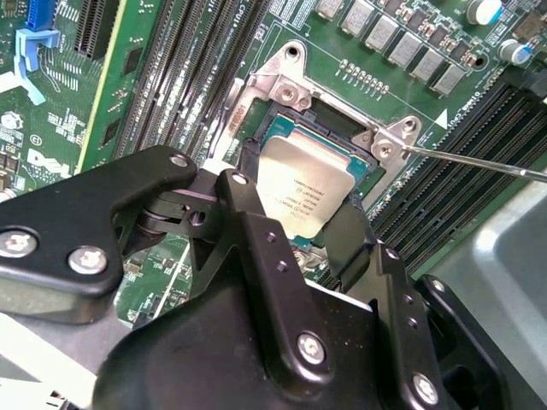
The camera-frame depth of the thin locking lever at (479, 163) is 10 centimetres.
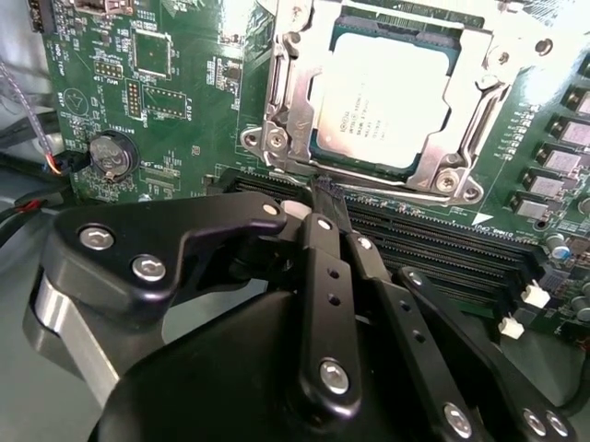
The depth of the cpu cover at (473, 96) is 12 centimetres.
